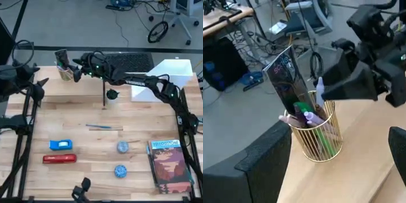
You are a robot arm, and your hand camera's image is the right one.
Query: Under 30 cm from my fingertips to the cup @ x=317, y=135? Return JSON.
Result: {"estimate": true}
